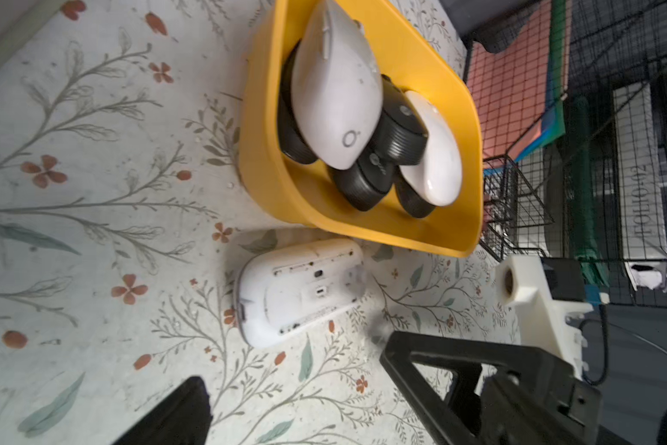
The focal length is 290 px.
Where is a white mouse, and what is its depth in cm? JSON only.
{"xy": [336, 75], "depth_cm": 17.0}
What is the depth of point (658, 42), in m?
0.414
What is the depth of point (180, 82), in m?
0.173
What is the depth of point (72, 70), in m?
0.140
